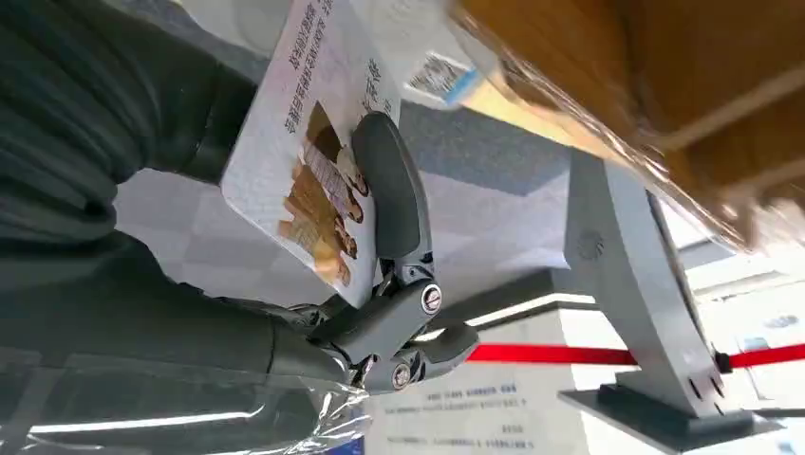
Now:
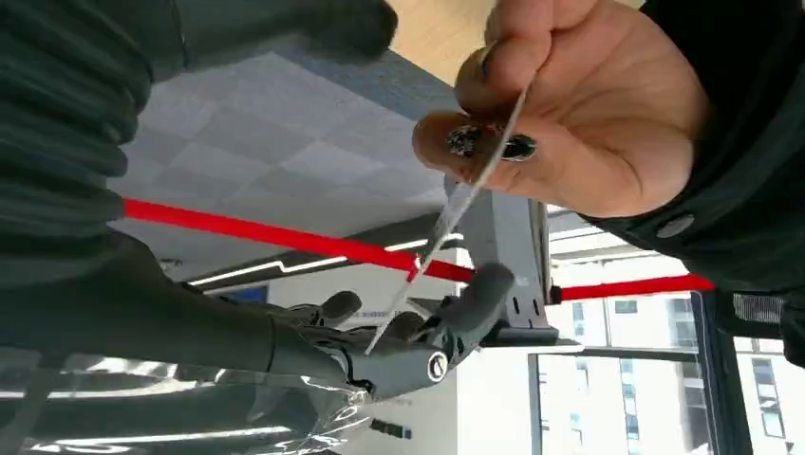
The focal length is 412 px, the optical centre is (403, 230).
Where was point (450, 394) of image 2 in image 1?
out of view
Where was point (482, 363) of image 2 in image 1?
[616, 438]
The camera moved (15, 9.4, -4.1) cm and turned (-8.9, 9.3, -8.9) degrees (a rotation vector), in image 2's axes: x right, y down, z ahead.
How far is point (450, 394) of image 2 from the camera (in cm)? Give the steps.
Same point in image 1: out of view, so can't triangulate
Depth by eye ~ 300.8 cm
